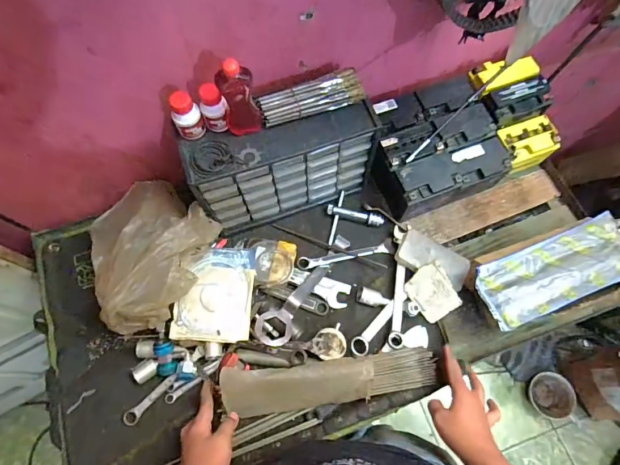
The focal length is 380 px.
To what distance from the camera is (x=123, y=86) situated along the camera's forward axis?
544 mm

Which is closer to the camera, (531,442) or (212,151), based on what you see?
(212,151)

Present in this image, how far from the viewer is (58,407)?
61.4 cm

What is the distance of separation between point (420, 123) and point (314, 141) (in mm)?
240

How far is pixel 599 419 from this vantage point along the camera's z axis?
4.097ft

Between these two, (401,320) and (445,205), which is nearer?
(401,320)

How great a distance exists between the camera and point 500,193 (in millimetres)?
760

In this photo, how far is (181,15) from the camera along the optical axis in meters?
0.472

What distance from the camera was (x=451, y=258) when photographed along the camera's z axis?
26.97 inches

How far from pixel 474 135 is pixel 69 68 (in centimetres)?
63.9

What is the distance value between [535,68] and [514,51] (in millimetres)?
337

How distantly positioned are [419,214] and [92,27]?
580 millimetres

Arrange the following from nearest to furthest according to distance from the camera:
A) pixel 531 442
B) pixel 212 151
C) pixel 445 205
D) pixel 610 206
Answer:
pixel 212 151, pixel 445 205, pixel 531 442, pixel 610 206

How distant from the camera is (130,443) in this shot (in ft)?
1.972

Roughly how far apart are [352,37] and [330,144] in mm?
186

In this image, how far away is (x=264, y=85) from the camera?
0.598 meters

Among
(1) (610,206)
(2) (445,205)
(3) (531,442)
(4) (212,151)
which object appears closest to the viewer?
(4) (212,151)

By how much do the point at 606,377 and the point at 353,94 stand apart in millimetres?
1176

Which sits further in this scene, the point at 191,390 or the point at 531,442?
the point at 531,442

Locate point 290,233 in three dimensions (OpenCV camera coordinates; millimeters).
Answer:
(-37, 2, 731)

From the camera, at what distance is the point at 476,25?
0.532 meters

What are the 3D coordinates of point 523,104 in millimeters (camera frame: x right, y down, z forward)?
(388, -233, 694)

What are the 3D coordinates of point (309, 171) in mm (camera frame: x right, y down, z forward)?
(0, -101, 631)
